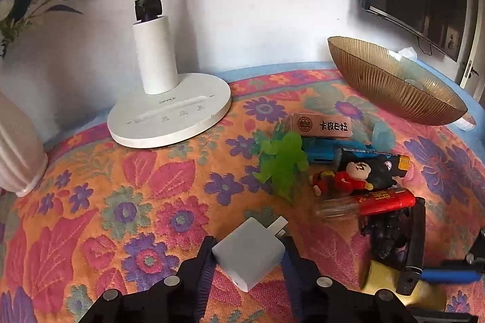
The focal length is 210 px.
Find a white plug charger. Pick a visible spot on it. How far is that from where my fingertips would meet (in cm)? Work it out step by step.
Where the fingertips would meet: pixel (246, 242), depth ≈ 13.1 cm
White plug charger: pixel (252, 250), depth ≈ 10.2 cm
Ahead = object depth - fingertip depth = 10.2 - 13.1 = -2.9 cm
Right of the fingertips ≈ 0.3 cm
Down from the fingertips ≈ -0.4 cm
Total distance = √(ahead² + right² + down²) = √((-2.9)² + 0.3² + (-0.4)²) = 2.9 cm
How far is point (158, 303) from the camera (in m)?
0.063
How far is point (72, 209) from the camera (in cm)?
14.0
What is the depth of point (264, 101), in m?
0.243
